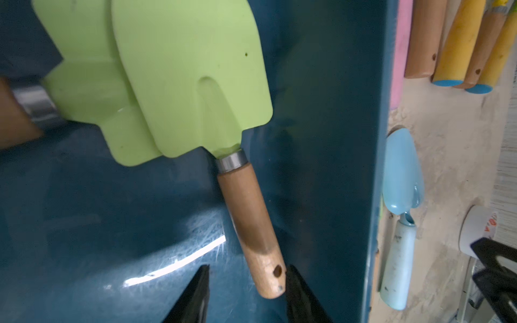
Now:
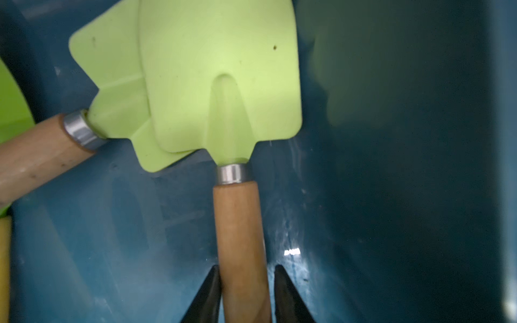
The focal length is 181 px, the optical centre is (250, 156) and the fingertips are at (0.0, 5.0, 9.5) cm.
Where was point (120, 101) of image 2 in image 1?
[92, 81]
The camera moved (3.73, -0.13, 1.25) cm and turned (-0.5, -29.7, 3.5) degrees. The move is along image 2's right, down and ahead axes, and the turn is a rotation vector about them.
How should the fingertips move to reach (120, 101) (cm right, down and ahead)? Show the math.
In image 1: (92, 81)
Lens distortion: small
With the camera's turn undone = (92, 81) rotated by (0.5, 29.7, -3.5) degrees = (210, 102)
Parallax in x = 210 - 120 = 90 px
Pixels from centre = 210 - 250 = -40 px
Depth = (focal length * move right - pixels from centre * move ahead) / parallax = (181 * 3.73 - (-40) * 1.25) / 90 = (675.13 - (-50)) / 90 = 725.13 / 90 = 8.1 cm
Right of the camera ≈ -5.8 cm
Down from the camera ≈ -2.3 cm
From the fingertips = (right, down, depth) - fingertips = (-5.8, -2.3, 8.1) - (0.0, 5.0, 9.5) = (-5.8, -7.3, -1.4) cm
If I closed now, would that point be between the fingertips? no
